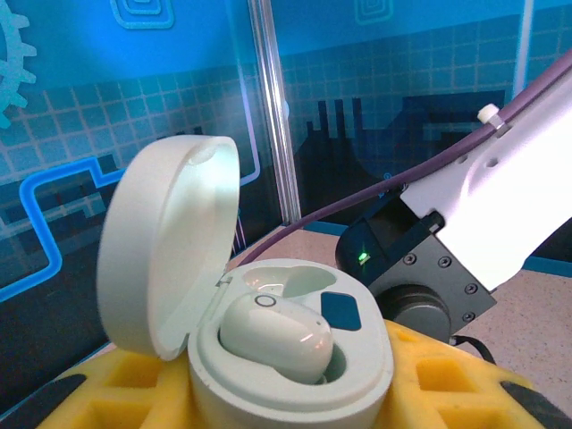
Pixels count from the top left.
Query: distance the charging case at [259, 393] and point [33, 16]
Use centimetres.
Result: 61.6 cm
Query: Between the pocket at [290, 279] and the charging case at [259, 393], which is at greater depth?
Result: the pocket
Query: In the actual world, point [319, 206] is how far from the pocket at [290, 279] in centimetres?
Result: 81.9 cm
Query: I want the one farther from the camera, point [326, 143] or point [563, 148].
Result: point [326, 143]
Query: What's the as-the-crow-flies distance from point [251, 156] to point [192, 308] in centimetres?
Result: 77.6 cm
Query: depth of point [319, 206]
Use centimetres.
Result: 90.9 cm
Query: Which has more distance from the camera: point [251, 156] or point [414, 296]?
Result: point [251, 156]
